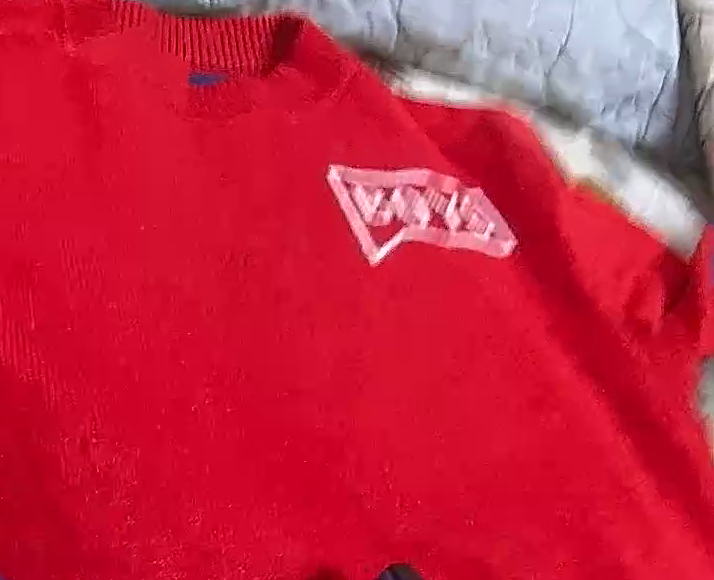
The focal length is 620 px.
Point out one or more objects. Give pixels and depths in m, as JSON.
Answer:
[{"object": "pink logo", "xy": [421, 216], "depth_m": 0.257}, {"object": "red sweater", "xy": [120, 357], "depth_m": 0.146}]

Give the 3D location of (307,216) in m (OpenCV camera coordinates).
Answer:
(-0.017, -0.027, 0.224)

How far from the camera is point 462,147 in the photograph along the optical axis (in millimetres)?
304

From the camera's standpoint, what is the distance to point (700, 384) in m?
0.308

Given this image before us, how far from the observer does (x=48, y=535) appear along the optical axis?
108mm

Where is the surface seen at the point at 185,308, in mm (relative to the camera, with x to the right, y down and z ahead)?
(-48, 5, 167)

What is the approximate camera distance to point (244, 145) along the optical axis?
0.234 meters

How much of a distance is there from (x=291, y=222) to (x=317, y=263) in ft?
0.063

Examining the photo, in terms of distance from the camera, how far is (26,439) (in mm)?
119

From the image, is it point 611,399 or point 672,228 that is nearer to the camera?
point 611,399

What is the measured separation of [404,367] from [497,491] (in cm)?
4.9

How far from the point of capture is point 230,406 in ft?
0.502

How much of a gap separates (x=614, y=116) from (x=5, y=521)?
1.664 ft

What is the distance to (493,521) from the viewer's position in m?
0.171

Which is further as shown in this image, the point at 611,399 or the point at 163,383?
the point at 611,399

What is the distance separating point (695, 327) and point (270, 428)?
0.241 meters

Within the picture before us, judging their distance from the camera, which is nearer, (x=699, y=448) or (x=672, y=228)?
(x=699, y=448)

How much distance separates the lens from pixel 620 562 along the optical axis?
0.599 ft
